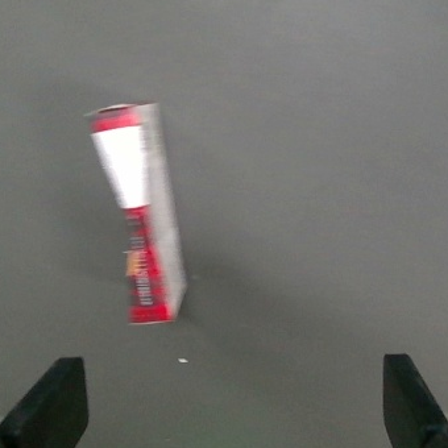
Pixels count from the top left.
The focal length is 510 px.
Can you confirm the box seen at [125, 129] lies to the right of the end effector?
no
How far ahead of the fingertips, in the direction they point, is the box seen at [125, 129] (metres)?
0.318
